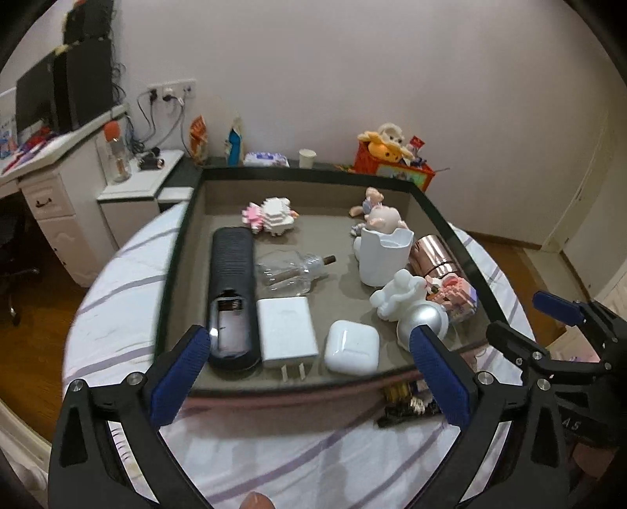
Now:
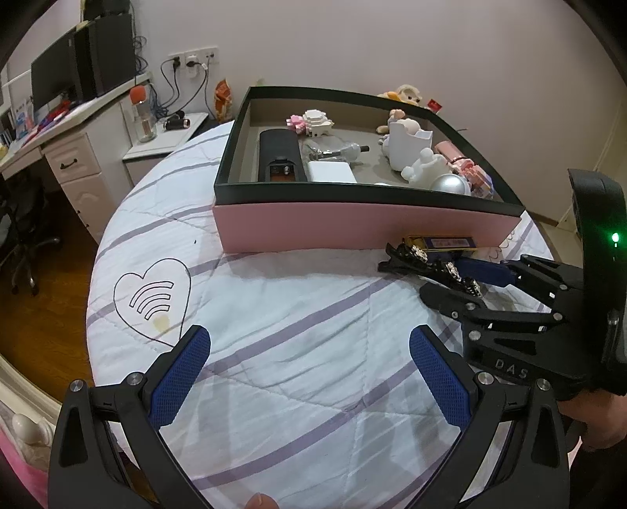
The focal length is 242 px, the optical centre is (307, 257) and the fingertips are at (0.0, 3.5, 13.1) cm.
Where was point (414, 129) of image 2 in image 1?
[391, 223]
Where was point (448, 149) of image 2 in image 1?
[430, 249]
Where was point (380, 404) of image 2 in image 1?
out of view
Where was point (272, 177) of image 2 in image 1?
[220, 313]
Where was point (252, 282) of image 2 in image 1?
[207, 442]
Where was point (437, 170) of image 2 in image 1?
[413, 300]
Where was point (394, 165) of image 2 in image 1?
[364, 277]
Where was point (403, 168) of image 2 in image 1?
[374, 289]
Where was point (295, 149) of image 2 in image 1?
[248, 268]
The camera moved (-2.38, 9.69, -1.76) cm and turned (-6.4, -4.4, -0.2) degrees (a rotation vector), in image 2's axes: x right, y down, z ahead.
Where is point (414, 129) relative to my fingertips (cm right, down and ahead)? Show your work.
In image 1: (391, 223)
Lens distortion: too large to triangulate
Depth by eye ≈ 25.0 cm
Right of the camera ≈ 13.3 cm
Down from the camera ≈ -16.1 cm
From the fingertips = (right, down, depth) - fingertips = (13.3, -16.1, 25.0) - (0.0, 3.5, 13.1) = (13.3, -19.6, 11.9) cm
Would the fingertips close on that exact spot? no
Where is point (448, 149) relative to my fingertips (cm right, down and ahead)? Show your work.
In image 1: (430, 249)
Lens distortion: too large to triangulate
Depth by eye ≈ 23.5 cm
Right of the camera ≈ 17.0 cm
Down from the camera ≈ -13.1 cm
From the fingertips = (right, down, depth) - fingertips = (17.0, -13.1, 23.5) - (0.0, 3.5, 13.1) = (17.0, -16.6, 10.4) cm
Would the fingertips close on that exact spot? no
